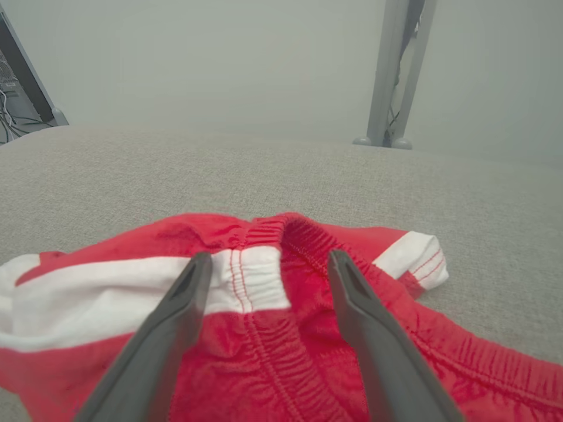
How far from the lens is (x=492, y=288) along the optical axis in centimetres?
16.5

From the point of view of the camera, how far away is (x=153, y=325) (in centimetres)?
6.8

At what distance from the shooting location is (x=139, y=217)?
0.23 metres

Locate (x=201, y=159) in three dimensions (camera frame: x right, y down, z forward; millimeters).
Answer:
(-84, -54, 305)

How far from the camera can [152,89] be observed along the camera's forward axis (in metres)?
0.71

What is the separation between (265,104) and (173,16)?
0.802 ft

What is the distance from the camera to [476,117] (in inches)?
20.60

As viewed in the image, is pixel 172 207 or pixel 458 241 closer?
pixel 458 241

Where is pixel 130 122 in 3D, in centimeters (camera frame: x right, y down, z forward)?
(-42.5, -24.8, 81.2)

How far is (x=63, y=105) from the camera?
875mm

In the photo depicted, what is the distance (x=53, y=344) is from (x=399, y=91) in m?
0.60

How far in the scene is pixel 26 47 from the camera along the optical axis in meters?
0.77

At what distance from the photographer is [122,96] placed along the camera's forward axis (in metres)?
0.77

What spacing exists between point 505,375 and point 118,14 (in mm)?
830

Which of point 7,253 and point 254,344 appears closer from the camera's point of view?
point 254,344

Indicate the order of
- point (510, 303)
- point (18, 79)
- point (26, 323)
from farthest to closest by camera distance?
point (18, 79) → point (510, 303) → point (26, 323)

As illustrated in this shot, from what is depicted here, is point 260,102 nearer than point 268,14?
No

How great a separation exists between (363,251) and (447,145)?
51.6 cm

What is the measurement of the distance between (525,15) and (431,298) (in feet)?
1.59

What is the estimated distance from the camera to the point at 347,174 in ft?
0.88

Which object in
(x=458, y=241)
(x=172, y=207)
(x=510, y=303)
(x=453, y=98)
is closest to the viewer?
(x=510, y=303)

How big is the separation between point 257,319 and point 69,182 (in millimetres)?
289

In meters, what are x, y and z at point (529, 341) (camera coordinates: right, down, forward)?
(0.122, 0.064, 0.140)
